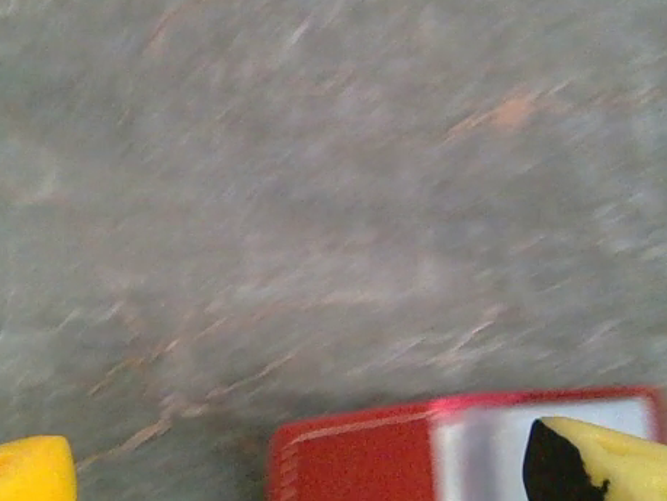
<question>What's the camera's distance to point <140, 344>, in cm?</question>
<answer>About 15.0 centimeters.</answer>
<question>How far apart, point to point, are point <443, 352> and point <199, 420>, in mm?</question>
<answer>That's roughly 79 millimeters.</answer>
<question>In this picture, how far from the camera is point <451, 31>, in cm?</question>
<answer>Close to 20.3 centimeters.</answer>
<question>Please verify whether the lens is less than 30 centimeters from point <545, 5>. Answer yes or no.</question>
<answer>Yes.</answer>
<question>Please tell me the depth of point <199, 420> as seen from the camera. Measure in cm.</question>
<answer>It's 15.3 centimeters away.</answer>
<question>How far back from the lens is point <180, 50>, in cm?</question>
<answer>Close to 16.5 centimeters.</answer>
